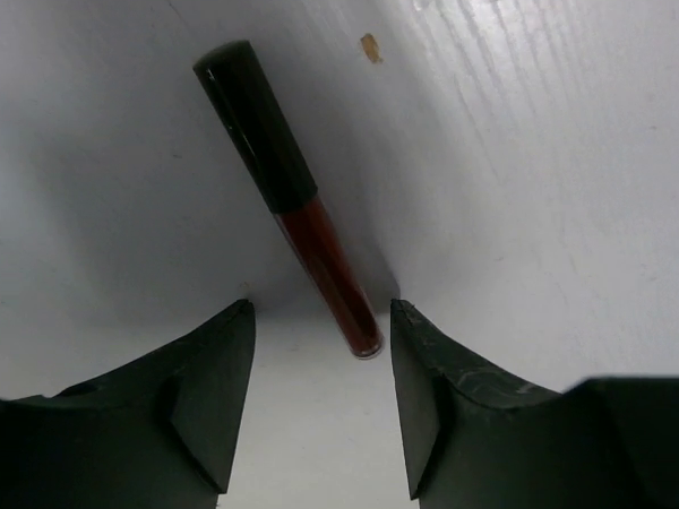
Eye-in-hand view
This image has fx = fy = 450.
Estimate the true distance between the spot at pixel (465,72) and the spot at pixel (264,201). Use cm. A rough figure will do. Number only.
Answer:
6
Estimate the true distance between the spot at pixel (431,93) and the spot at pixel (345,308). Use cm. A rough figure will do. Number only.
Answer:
7
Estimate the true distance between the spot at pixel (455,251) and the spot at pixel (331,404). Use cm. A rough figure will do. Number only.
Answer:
9
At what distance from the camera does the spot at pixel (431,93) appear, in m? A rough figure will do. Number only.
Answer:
0.11
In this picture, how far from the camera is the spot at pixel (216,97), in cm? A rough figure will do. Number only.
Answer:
10
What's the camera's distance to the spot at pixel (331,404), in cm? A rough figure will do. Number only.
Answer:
19
